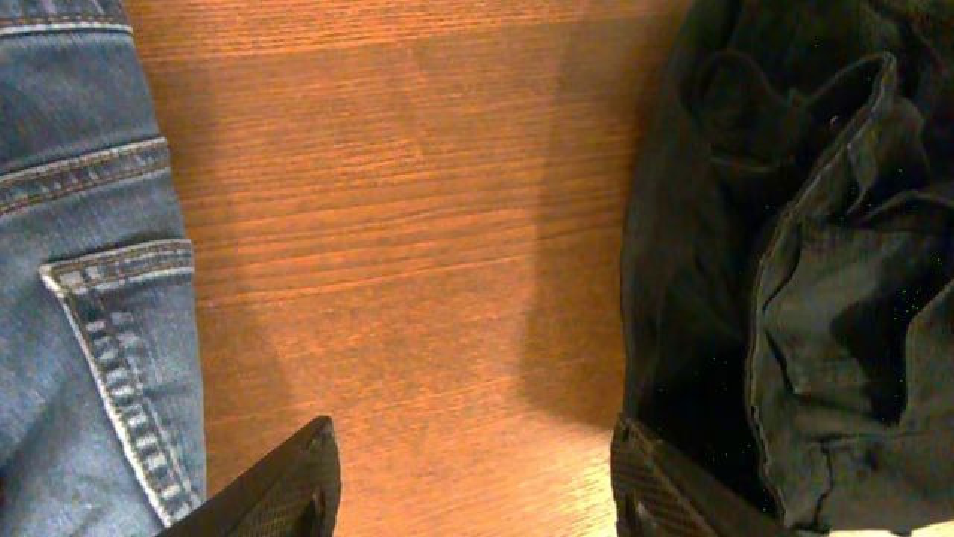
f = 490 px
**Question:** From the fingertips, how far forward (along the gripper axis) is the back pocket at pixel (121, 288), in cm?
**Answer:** 7.2 centimeters.

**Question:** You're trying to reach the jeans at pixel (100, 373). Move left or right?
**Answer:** Left.

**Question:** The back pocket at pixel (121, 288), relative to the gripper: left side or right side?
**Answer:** Left.

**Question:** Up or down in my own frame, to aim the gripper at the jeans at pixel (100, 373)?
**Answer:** Down.

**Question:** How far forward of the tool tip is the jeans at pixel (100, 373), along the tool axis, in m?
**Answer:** 0.053 meters.

